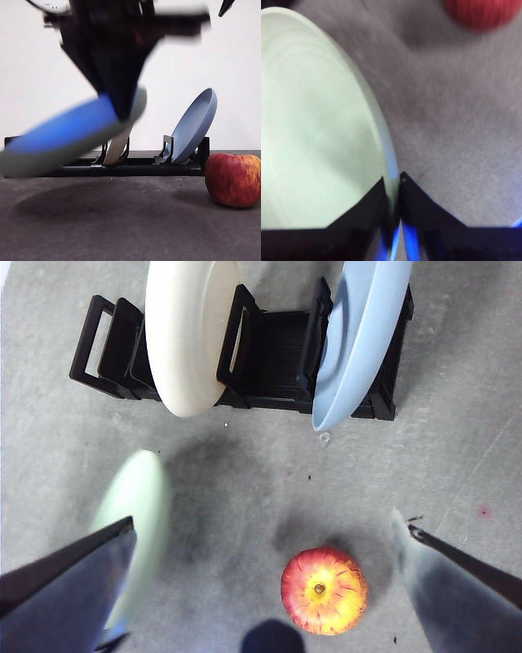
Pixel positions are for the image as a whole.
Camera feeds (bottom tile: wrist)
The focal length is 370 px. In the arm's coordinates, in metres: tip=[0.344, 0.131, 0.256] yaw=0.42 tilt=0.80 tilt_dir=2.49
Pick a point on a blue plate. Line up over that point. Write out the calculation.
Blue plate: at (359, 335)
Where the gripper would land: (378, 558)
Error right in the image ≈ 0.027 m, after correcting for the viewing angle (in raw pixels, the point is left of the landing spot)
Error up in the image ≈ 0.115 m
Image right, in the arm's axes = (cos(yaw), sin(yaw)) = (cos(0.42), sin(0.42)) = (0.913, 0.408)
Image up, in the arm's axes = (-sin(yaw), cos(yaw)) = (-0.408, 0.913)
Move = error right × image right + error up × image up = 0.027 × (0.913, 0.408) + 0.115 × (-0.408, 0.913) = (-0.022, 0.116) m
Goal = tip + move = (0.344, 0.131) + (-0.022, 0.116) = (0.322, 0.247) m
Length of the move = √((-0.022)² + 0.116²) = 0.118 m
Lined up to begin with (within 0.02 m)? 0.118 ≥ 0.02, so no
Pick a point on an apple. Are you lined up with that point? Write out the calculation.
Apple: at (324, 590)
Where the gripper would land: (378, 558)
Error right in the image ≈ -0.035 m
Error up in the image ≈ -0.027 m
Image right, in the arm's axes = (cos(yaw), sin(yaw)) = (cos(0.42), sin(0.42)) = (0.913, 0.408)
Image up, in the arm's axes = (-sin(yaw), cos(yaw)) = (-0.408, 0.913)
Move = error right × image right + error up × image up = -0.035 × (0.913, 0.408) + (-0.027) × (-0.408, 0.913) = (-0.021, -0.039) m
Goal = tip + move = (0.344, 0.131) + (-0.021, -0.039) = (0.323, 0.092) m
Length of the move = √((-0.021)² + (-0.039)²) = 0.044 m
Lined up (within 0.02 m)? 0.044 ≥ 0.02, so no
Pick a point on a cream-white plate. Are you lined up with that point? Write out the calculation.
Cream-white plate: at (189, 327)
Where the gripper would land: (378, 558)
Error right in the image ≈ -0.101 m
Error up in the image ≈ 0.164 m
Image right, in the arm's axes = (cos(yaw), sin(yaw)) = (cos(0.42), sin(0.42)) = (0.913, 0.408)
Image up, in the arm's axes = (-sin(yaw), cos(yaw)) = (-0.408, 0.913)
Move = error right × image right + error up × image up = -0.101 × (0.913, 0.408) + 0.164 × (-0.408, 0.913) = (-0.159, 0.109) m
Goal = tip + move = (0.344, 0.131) + (-0.159, 0.109) = (0.185, 0.240) m
Length of the move = √((-0.159)² + 0.109²) = 0.193 m
Lined up (within 0.02 m)? 0.193 ≥ 0.02, so no
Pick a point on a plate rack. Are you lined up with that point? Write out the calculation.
Plate rack: at (269, 351)
Where the gripper would land: (378, 558)
Error right in the image ≈ -0.103 m
Error up in the image ≈ 0.233 m
Image right, in the arm's axes = (cos(yaw), sin(yaw)) = (cos(0.42), sin(0.42)) = (0.913, 0.408)
Image up, in the arm's axes = (-sin(yaw), cos(yaw)) = (-0.408, 0.913)
Move = error right × image right + error up × image up = -0.103 × (0.913, 0.408) + 0.233 × (-0.408, 0.913) = (-0.189, 0.171) m
Goal = tip + move = (0.344, 0.131) + (-0.189, 0.171) = (0.155, 0.302) m
Length of the move = √((-0.189)² + 0.171²) = 0.255 m
Lined up (within 0.02 m)? 0.255 ≥ 0.02, so no
